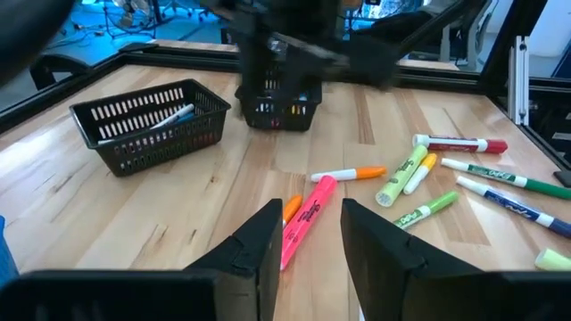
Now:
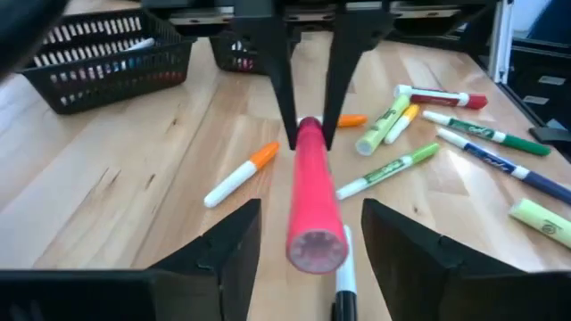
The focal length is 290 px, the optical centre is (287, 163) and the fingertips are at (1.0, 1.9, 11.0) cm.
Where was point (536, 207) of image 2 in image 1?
[561, 256]
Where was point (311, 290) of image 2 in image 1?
out of view
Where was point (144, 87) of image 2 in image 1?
[186, 149]
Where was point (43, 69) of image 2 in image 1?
[109, 144]
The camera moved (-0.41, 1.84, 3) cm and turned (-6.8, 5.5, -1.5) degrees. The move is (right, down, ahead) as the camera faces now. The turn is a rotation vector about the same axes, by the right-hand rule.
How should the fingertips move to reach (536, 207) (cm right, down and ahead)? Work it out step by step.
Same point in image 1: (561, 256)
Lens distortion: small
Without the rotation = (561, 256) rotated by (6.8, -5.5, 1.5) degrees = (504, 220)
Disparity in x = 504 - 536 = -32 px
Pixels from centre = 504 - 287 = 217 px
Depth = (focal length · move right - pixels from centre · move ahead) / disparity = (290 · (-0.41) - 217 · 3) / (-32) = (-118.9 - 651) / (-32) = -769.9 / (-32) = 24.1 cm
Right of the camera ≈ 21.0 cm
Down from the camera ≈ 3.7 cm
From the fingertips = (right, down, depth) - fingertips = (21.0, 3.7, 24.1) - (1.0, 1.9, 11.0) = (20.0, 1.8, 13.1) cm
Between the fingers? no
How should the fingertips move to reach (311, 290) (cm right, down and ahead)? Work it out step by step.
Same point in image 1: out of view, so can't triangulate
Depth by eye ≈ 17.8 cm
Right of the camera = (x - centre x) · depth / focal length = (311 - 287) · 17.8 / 290 = 1.5 cm
Down from the camera = (y - centre y) · depth / focal length = (290 - 163) · 17.8 / 290 = 7.8 cm
From the fingertips = (right, down, depth) - fingertips = (1.5, 7.8, 17.8) - (1.0, 1.9, 11.0) = (0.5, 5.9, 6.8) cm
Between the fingers? no
